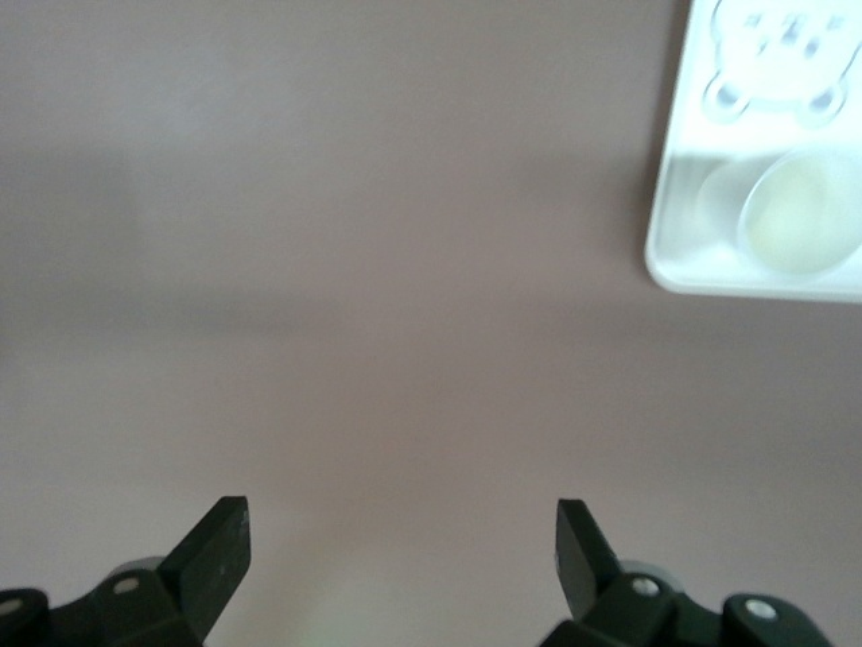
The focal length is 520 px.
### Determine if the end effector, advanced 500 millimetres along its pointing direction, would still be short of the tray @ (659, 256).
no

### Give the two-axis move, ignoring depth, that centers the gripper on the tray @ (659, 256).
right by 173 millimetres, up by 96 millimetres

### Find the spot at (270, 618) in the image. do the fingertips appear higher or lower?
higher

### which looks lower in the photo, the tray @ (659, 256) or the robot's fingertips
the robot's fingertips

